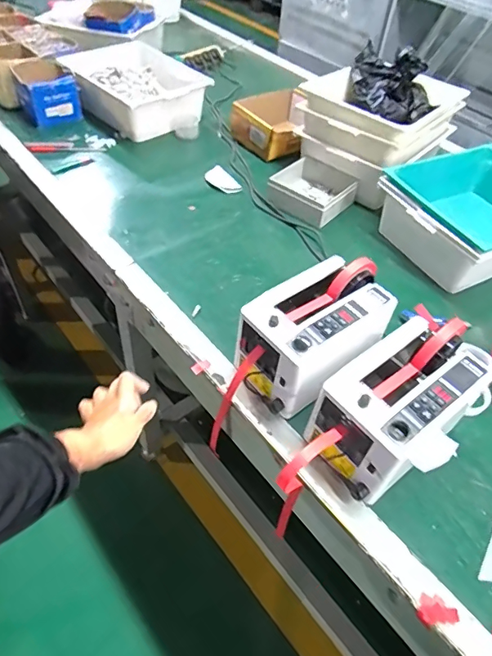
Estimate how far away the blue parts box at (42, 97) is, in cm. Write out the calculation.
Edge pixels: (40, 58), (55, 126)
Actual span: about 19.2 cm
Apparent span = sqrt((55 - 40)^2 + (126 - 58)^2) = 70 px
Focal length: about 460 px
Depth = focal length * actual span / apparent span = 460 * 19.2 / 70 = 126.2 cm
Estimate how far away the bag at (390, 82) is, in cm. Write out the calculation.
Edge pixels: (346, 98), (428, 98)
Actual span: about 20.0 cm
Apparent span = 428 - 346 = 82 px
Depth = focal length * actual span / apparent span = 460 * 20.0 / 82 = 112.2 cm
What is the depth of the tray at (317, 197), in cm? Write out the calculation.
Edge pixels: (275, 173), (346, 209)
Actual span: about 18.8 cm
Apparent span = sqrt((346 - 275)^2 + (209 - 173)^2) = 80 px
Depth = focal length * actual span / apparent span = 460 * 18.8 / 80 = 108.1 cm
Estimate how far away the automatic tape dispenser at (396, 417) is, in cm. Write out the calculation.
Edge pixels: (331, 466), (483, 350)
Actual span: about 27.5 cm
Apparent span = sqrt((483 - 331)^2 + (466 - 350)^2) = 191 px
Depth = focal length * actual span / apparent span = 460 * 27.5 / 191 = 66.2 cm
